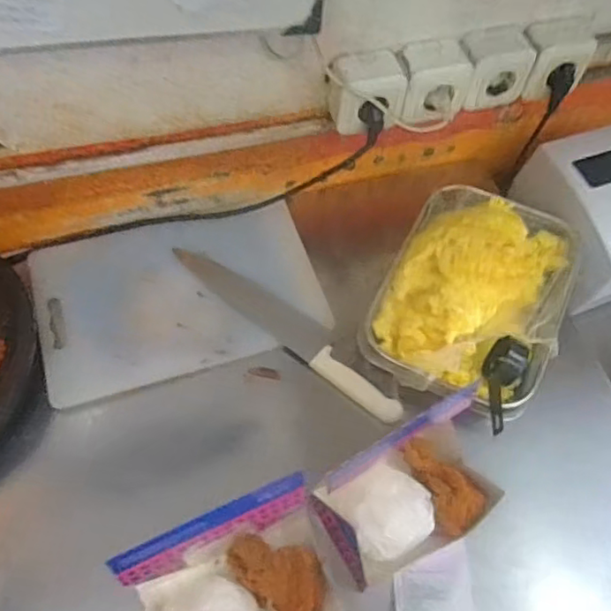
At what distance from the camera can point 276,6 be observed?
0.582 m

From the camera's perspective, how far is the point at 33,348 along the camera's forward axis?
2.252ft

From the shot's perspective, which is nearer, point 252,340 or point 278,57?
point 278,57

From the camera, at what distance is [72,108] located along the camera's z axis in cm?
66.3

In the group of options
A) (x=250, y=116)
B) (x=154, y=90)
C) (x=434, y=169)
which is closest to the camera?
(x=154, y=90)

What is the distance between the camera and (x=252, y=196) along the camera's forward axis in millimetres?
862

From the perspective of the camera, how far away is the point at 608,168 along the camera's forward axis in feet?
2.702

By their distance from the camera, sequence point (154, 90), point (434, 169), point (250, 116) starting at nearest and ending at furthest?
point (154, 90), point (250, 116), point (434, 169)

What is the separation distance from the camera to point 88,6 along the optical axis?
54.6 centimetres

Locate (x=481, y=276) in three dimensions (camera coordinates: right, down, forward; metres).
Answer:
(0.215, -0.035, 0.725)

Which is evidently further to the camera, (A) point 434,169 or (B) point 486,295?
(A) point 434,169

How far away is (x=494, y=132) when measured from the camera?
0.905 metres

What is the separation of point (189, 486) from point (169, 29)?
1.759ft

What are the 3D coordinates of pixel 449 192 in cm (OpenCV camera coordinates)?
(19.6, -15.4, 80.7)

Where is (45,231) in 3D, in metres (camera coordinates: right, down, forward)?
(-0.351, -0.100, 0.802)

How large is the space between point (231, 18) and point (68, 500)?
1.835ft

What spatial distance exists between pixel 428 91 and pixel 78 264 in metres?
0.506

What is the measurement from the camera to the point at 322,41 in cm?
64.8

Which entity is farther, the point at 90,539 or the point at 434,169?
the point at 434,169

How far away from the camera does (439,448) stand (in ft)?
2.120

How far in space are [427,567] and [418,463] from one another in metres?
0.108

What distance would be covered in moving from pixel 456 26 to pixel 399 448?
0.492m

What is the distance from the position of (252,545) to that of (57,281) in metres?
0.442
